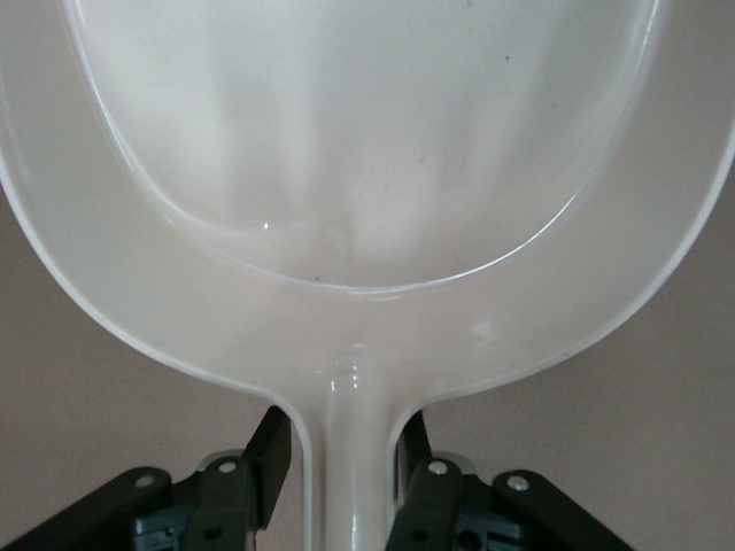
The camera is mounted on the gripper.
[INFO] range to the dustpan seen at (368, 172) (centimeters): 17
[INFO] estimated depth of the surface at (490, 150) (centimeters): 17
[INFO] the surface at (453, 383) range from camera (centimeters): 14
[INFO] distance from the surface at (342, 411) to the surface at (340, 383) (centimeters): 1
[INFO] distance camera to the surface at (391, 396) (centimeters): 14
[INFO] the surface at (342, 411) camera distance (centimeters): 14
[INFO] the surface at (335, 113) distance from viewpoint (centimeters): 17
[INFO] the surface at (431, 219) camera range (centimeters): 18
